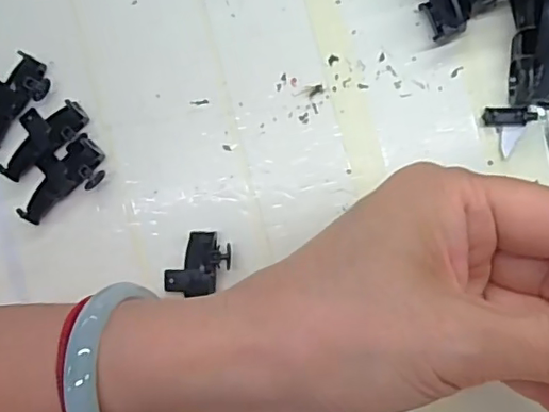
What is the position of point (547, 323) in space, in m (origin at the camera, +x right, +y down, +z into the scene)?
(0.069, 0.030, 0.158)

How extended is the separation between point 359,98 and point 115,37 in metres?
0.10

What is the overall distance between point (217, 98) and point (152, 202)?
0.05m

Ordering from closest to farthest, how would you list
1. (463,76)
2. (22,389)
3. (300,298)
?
(300,298)
(22,389)
(463,76)

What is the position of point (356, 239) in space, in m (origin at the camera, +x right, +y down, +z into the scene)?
(0.022, 0.009, 0.168)

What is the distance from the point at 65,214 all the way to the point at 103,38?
0.08 metres

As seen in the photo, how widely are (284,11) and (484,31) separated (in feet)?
0.25

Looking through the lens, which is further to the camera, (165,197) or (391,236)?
(165,197)

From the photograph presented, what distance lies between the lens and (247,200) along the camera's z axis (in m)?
0.24

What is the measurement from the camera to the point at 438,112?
239mm

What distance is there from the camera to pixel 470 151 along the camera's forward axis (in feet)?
0.78

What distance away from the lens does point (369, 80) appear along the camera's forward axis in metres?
0.24

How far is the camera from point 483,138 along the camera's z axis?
0.24 metres

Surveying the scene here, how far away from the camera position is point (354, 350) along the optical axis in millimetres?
154

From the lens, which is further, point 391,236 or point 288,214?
point 288,214

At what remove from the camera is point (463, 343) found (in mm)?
152

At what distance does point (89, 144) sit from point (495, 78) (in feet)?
0.52

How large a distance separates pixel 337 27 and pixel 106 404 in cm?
16.2

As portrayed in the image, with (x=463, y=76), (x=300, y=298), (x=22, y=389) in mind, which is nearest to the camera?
(x=300, y=298)

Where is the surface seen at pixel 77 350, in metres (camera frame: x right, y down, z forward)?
(-0.058, 0.042, 0.176)

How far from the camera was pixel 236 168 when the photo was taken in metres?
0.25

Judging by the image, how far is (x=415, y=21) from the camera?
23.9 cm

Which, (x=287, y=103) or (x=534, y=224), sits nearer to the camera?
(x=534, y=224)
